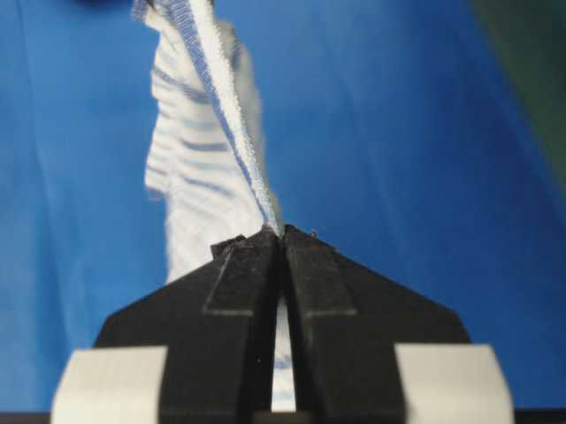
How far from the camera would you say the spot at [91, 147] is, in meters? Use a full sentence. The spot at [91, 147] lies at roughly 0.488m from the camera.
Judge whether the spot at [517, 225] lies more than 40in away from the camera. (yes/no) No.
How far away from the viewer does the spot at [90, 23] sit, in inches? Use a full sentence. In this image, the depth of the spot at [90, 23] is roughly 20.8in.
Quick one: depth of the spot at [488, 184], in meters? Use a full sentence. The spot at [488, 184] lies at roughly 0.471m from the camera.
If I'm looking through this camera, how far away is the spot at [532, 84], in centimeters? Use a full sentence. Relative to the camera, the spot at [532, 84] sits at a depth of 47.4cm.
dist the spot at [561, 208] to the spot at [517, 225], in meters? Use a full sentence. The straight-line distance between the spot at [561, 208] and the spot at [517, 225] is 0.037m.
